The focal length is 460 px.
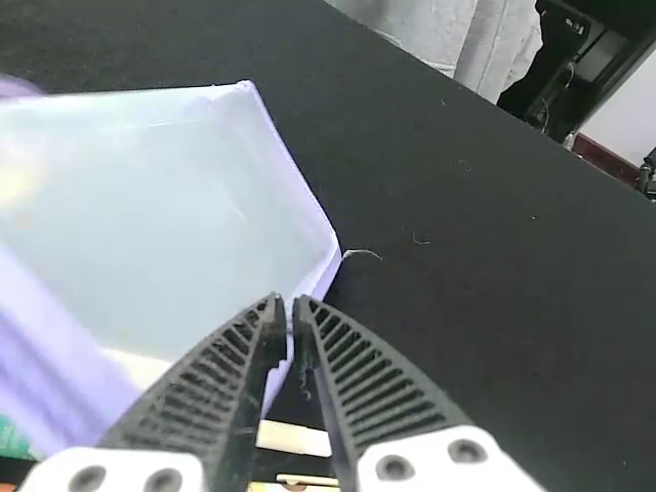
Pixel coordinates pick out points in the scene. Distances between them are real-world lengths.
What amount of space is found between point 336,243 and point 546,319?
0.15 metres

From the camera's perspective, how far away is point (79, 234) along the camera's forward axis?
0.791 ft

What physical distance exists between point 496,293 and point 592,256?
105mm

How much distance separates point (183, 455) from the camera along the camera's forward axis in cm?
7.6

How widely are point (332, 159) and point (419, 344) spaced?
0.15m

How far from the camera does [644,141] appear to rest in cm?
142.6

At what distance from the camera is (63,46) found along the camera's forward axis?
33.9cm

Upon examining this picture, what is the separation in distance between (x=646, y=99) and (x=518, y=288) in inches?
55.57

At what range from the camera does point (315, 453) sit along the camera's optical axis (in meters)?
0.23

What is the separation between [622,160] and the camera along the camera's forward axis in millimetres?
1503

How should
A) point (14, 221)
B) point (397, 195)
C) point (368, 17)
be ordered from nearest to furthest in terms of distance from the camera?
point (14, 221)
point (397, 195)
point (368, 17)

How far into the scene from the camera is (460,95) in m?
0.44

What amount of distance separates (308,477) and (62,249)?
0.546ft

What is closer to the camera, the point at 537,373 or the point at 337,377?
the point at 337,377

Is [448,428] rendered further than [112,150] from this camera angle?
No

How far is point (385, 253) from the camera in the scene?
0.31m

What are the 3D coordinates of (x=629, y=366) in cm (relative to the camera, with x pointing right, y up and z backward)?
(20.7, -8.3, -31.3)

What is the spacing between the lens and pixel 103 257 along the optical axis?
0.24 m

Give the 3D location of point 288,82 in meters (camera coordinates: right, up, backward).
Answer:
(-0.028, 0.133, -0.387)

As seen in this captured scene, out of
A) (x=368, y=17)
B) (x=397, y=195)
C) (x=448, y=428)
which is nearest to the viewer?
(x=448, y=428)

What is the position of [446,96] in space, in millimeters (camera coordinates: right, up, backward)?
(115, 135, -432)

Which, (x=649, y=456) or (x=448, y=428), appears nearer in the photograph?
(x=448, y=428)

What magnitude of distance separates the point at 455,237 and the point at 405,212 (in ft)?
0.13
